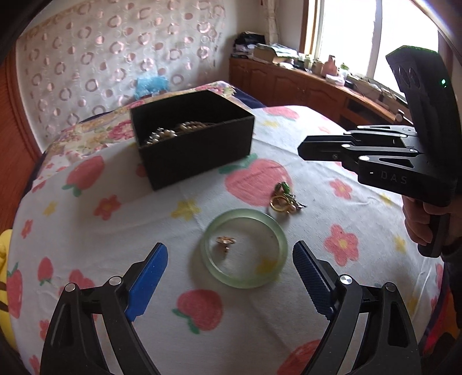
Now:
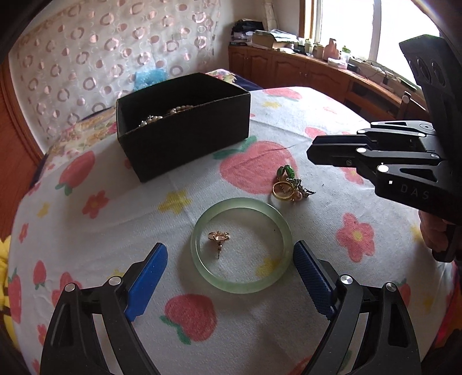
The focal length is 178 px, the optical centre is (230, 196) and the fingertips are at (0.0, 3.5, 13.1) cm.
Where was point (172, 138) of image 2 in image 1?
[185, 153]
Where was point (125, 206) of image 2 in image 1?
[137, 210]
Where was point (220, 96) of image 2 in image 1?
[227, 116]
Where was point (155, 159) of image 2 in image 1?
[168, 171]
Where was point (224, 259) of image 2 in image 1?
[229, 259]
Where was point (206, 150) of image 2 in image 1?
[213, 165]
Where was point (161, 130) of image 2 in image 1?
[174, 145]
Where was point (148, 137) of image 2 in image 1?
[163, 151]
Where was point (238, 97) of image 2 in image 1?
[245, 120]
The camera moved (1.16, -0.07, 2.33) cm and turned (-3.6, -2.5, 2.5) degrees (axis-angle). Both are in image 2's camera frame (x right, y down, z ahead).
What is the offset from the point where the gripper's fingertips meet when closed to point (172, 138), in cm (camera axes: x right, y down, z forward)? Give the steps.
Match in image 1: (185, 153)
Lens distortion: too large to triangulate
Depth by eye ≈ 14.3 cm
Right of the camera ≈ -5.0 cm
Down from the camera ≈ -5.1 cm
Offset = (right, down, depth) − fingertips = (-5.0, -5.1, 14.3) − (0.0, 3.5, 13.1) = (-5.0, -8.6, 1.2) cm
Between the fingers? no
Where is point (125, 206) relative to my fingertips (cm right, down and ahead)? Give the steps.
Match in image 1: (137, 210)
Lens distortion: too large to triangulate
Depth by eye ≈ 14.4 cm
Right of the camera ≈ -9.8 cm
Down from the camera ≈ 0.9 cm
Offset = (right, down, depth) − fingertips = (-9.8, 0.9, 14.4) − (0.0, 3.5, 13.1) = (-9.8, -2.6, 1.3) cm
Between the fingers? no
